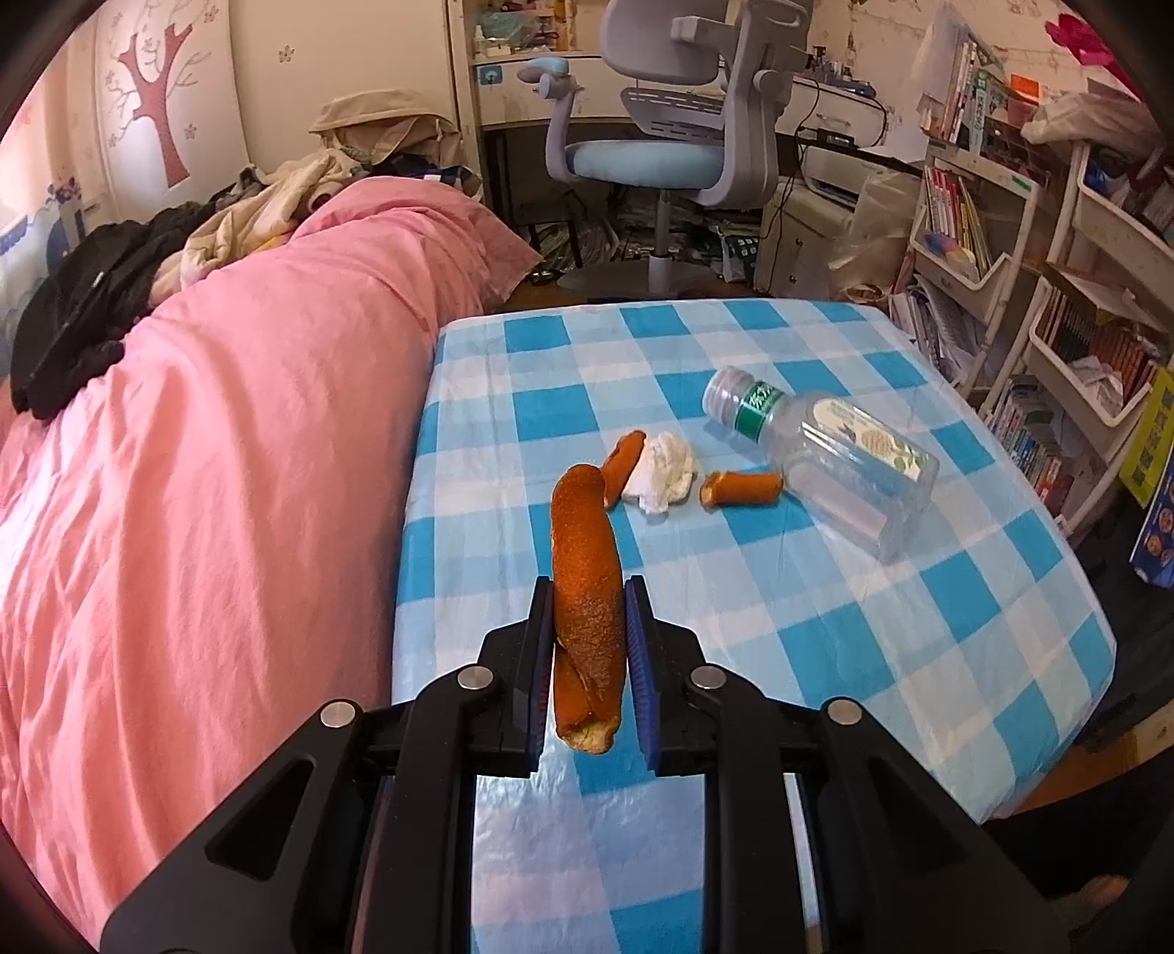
Given the white tissue and the plastic bottle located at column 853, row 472, the object that is smaller in reality is the white tissue.
In this photo, the way the plastic bottle must go, left or right, to reach the white tissue is left.
